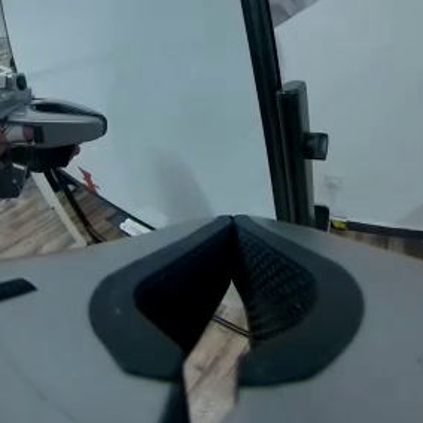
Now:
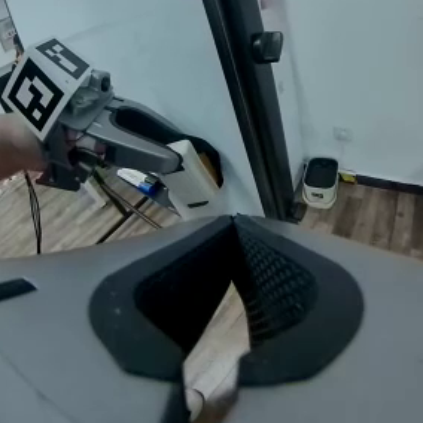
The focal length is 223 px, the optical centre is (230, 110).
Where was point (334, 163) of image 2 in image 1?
[325, 210]
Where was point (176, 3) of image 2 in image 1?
[226, 94]
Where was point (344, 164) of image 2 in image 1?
[335, 211]
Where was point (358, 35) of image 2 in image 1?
[349, 89]
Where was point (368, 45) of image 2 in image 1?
[359, 99]
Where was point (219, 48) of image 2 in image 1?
[268, 141]
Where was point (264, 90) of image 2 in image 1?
[307, 180]
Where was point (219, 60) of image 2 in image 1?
[264, 149]
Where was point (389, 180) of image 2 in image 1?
[379, 226]
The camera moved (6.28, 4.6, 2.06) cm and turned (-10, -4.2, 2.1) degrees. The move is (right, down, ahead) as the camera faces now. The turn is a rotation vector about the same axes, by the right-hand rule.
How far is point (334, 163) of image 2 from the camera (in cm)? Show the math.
Match in image 1: (325, 210)
Lens distortion: too large to triangulate
Estimated depth ≈ 122.4 cm
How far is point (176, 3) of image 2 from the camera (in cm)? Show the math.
Match in image 1: (226, 94)
Lens distortion: too large to triangulate
Estimated depth ≈ 19.9 cm
